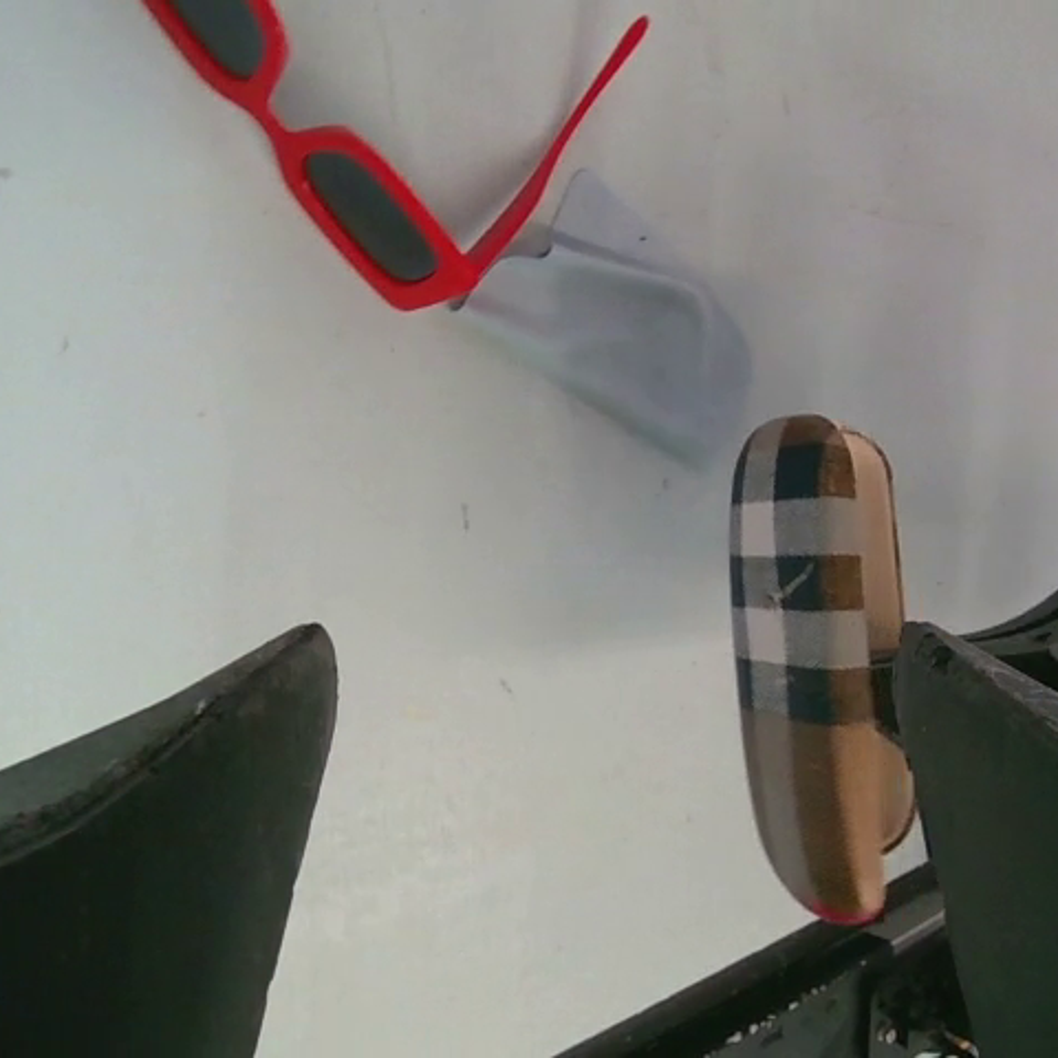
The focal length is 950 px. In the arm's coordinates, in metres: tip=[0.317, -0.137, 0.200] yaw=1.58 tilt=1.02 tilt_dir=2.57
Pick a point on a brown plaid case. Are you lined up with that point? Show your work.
Brown plaid case: pixel (816, 600)
Going straight down, the gripper lands at: (205, 553)
Gap right in the picture ≈ 0.129 m
Gap up in the picture ≈ -0.013 m
Picture right, in the arm's axes = (cos(yaw), sin(yaw)) = (cos(1.58), sin(1.58)) = (-0.009, 1.000)
Picture up, in the arm's axes = (-sin(yaw), cos(yaw)) = (-1.000, -0.009)
Move = gap right × picture right + gap up × picture up = 0.129 × (-0.009, 1.000) + (-0.013) × (-1.000, -0.009) = (0.012, 0.129) m
Goal = tip + move = (0.317, -0.137) + (0.012, 0.129) = (0.329, -0.008) m
Length of the move = √(0.012² + 0.129²) = 0.130 m
Lined up (within 0.02 m)? 0.130 ≥ 0.02, so no
